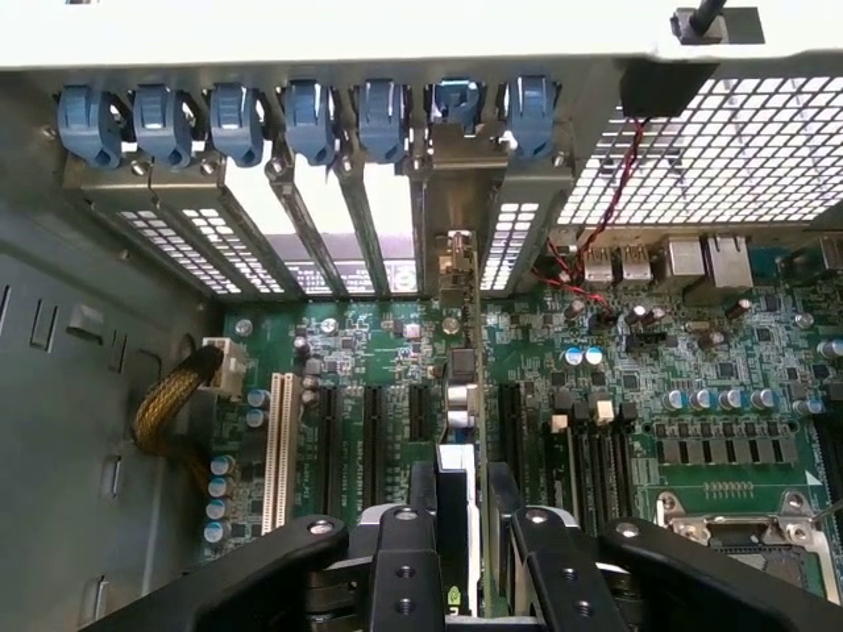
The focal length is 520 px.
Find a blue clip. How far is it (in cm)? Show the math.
Location: (308, 120)
Edge pixels: (306, 81), (312, 165)
Size in pixels = √((312 − 306)² + (165 − 81)²) = 84 px
Real size ≈ 2.2 cm
Distance from the camera = focal length × real size / size in pixels = 520 × 2.2 / 84 = 13.6 cm
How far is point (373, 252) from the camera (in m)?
0.20
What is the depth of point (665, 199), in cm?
20.1
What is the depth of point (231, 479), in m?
0.23
